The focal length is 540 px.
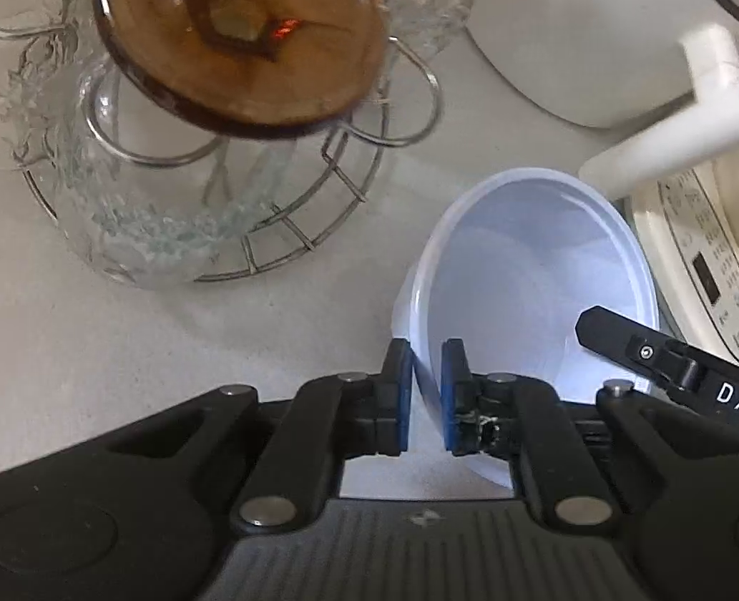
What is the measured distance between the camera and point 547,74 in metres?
0.245

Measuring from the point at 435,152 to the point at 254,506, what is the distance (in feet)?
0.691

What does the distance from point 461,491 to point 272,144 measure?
0.169 m

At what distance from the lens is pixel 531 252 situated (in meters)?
0.205

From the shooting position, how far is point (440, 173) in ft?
0.808

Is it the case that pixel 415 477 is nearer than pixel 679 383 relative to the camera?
No

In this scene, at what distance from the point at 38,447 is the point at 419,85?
235 millimetres

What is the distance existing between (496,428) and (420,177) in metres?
0.159

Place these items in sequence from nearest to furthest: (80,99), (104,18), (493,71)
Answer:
(104,18) < (80,99) < (493,71)

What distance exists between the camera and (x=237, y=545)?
2.32 inches

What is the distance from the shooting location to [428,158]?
0.802 ft

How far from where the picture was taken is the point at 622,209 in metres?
0.276

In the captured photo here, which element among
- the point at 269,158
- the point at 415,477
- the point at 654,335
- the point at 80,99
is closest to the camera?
the point at 80,99

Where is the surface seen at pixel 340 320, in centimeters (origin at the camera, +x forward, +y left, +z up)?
(21.9, 1.2, -0.8)

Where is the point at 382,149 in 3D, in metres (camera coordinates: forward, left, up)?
(0.233, -0.005, 0.067)

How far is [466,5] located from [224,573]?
0.186m

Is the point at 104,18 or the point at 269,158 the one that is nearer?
the point at 104,18

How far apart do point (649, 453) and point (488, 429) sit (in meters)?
0.040

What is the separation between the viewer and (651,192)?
25.2 cm

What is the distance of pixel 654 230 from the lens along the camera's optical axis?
0.821ft

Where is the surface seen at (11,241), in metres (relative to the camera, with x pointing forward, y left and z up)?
(0.174, 0.140, 0.017)

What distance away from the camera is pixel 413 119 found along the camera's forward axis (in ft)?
0.806

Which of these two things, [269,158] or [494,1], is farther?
[494,1]
